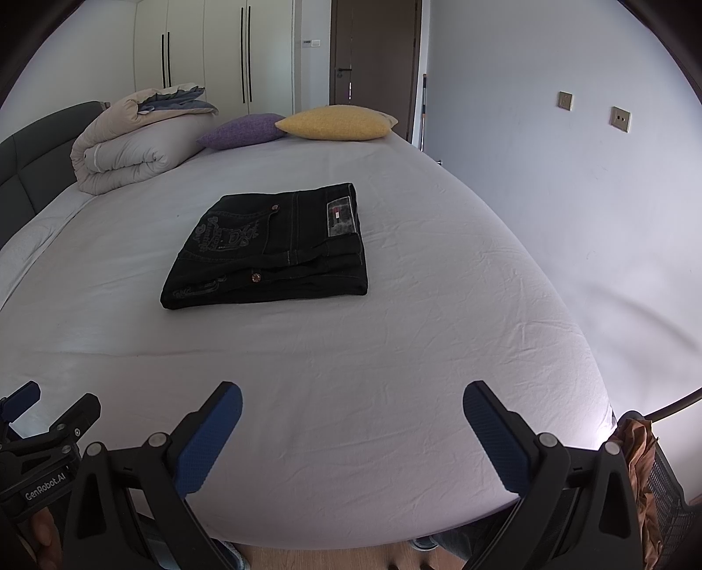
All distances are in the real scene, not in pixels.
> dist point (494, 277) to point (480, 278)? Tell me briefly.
Somewhere around 24 mm.
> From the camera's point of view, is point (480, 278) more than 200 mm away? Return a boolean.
True
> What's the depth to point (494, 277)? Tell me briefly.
That's 323 mm.
